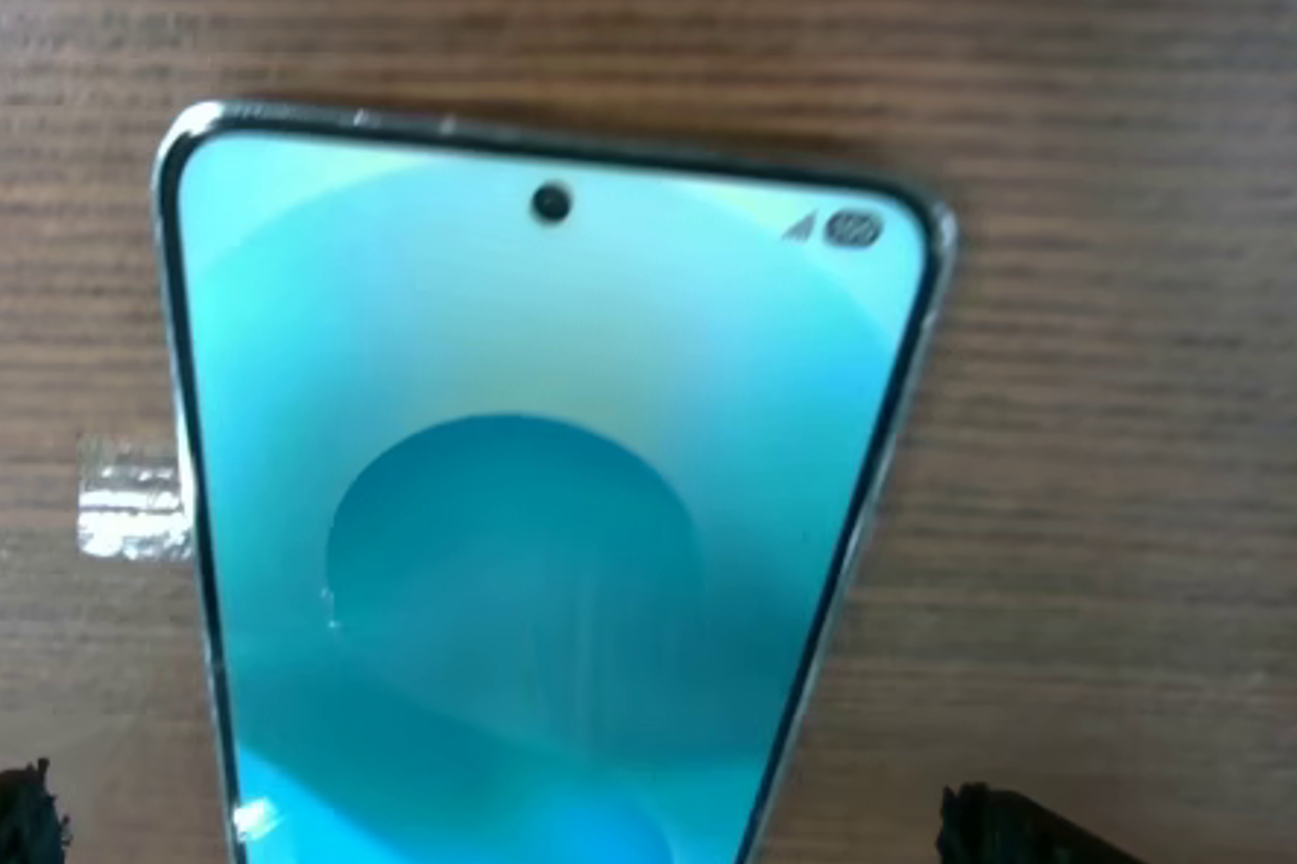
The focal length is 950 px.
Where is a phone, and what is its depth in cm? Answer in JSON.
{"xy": [543, 347], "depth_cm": 9.2}
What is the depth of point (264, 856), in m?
0.14
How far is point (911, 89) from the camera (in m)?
0.09
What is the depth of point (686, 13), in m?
0.08
